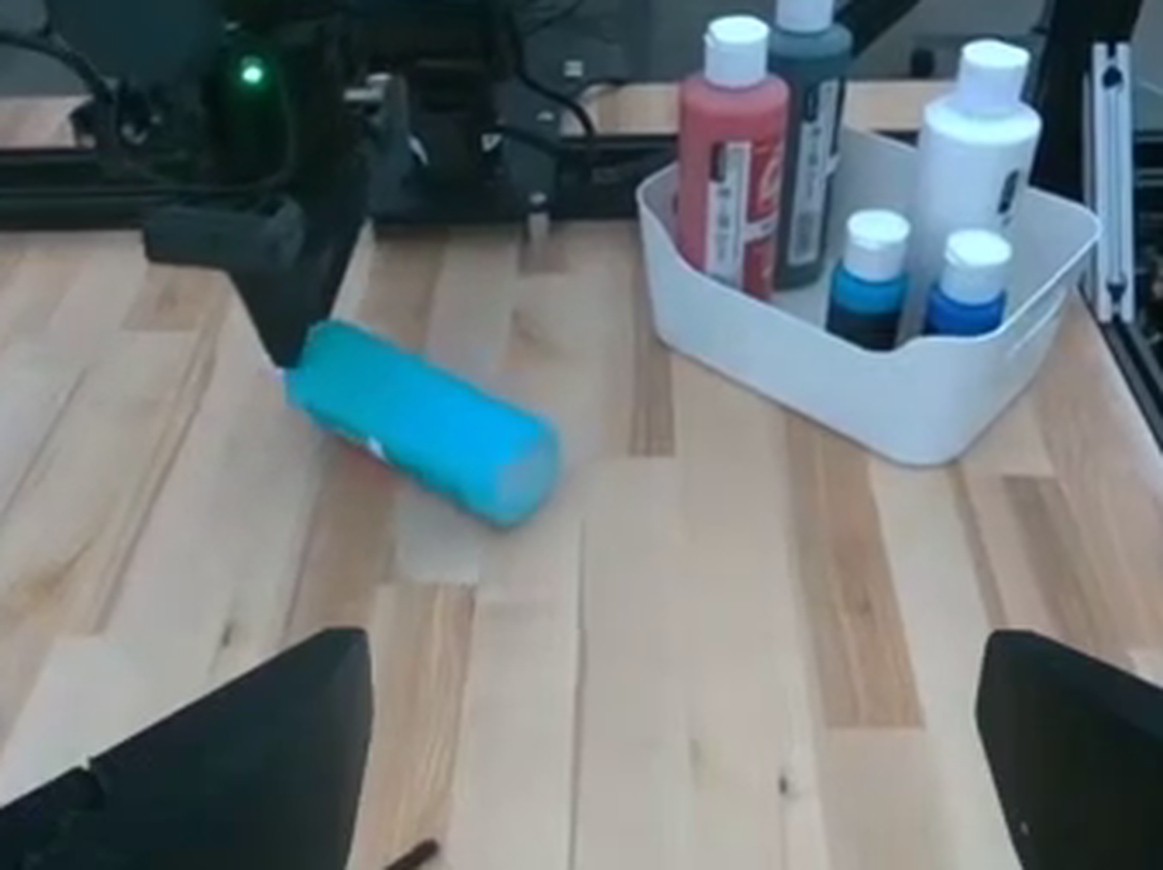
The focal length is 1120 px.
- Longest visible extent of the red bottle near (x=734, y=101)? In cm, please. Roughly is fine. Digits only.
= 12
- the red bottle near (x=734, y=101), width
In cm, please. Roughly is fine. Digits only.
= 5
- I want to know how far the red bottle near (x=734, y=101) is from the camera. In cm, please. Roughly is fine. Digits only.
= 50
- The red bottle near (x=734, y=101) and the white bottle near (x=972, y=153): distance? In cm, please. Roughly is fine. Digits only.
= 11
